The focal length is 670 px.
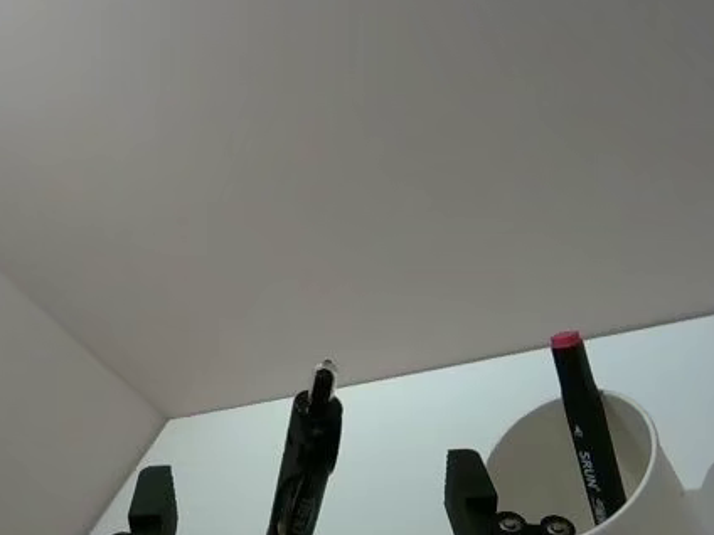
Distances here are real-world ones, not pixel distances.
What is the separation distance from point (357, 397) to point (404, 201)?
0.254 m

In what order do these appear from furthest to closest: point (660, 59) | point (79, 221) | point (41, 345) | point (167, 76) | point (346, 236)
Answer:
1. point (41, 345)
2. point (79, 221)
3. point (346, 236)
4. point (167, 76)
5. point (660, 59)

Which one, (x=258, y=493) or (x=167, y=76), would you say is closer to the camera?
(x=167, y=76)

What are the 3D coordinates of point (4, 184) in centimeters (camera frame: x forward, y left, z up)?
(72.9, 40.6, 9.7)

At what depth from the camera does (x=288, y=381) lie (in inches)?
31.10

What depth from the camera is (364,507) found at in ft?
1.847

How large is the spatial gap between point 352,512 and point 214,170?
0.323 meters

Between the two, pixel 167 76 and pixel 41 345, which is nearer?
pixel 167 76

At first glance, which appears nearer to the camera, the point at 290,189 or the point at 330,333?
the point at 290,189

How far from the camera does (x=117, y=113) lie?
578mm

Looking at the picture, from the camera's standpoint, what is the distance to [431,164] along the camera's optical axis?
0.498m

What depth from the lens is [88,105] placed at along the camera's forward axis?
23.02 inches

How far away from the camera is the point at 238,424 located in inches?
31.66

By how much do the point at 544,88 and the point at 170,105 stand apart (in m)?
0.300

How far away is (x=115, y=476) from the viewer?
88.1cm

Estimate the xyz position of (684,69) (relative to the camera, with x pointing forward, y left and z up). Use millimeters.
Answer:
(391, -182, 111)

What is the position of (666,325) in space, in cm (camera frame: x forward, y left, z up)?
(52.1, -23.1, -4.4)

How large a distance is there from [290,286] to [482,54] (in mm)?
316

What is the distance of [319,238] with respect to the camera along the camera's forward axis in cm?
59.8

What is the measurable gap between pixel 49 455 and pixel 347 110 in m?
0.633

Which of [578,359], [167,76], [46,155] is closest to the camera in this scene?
[578,359]

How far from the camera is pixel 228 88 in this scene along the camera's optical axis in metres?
0.517

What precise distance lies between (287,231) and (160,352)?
36.0 cm
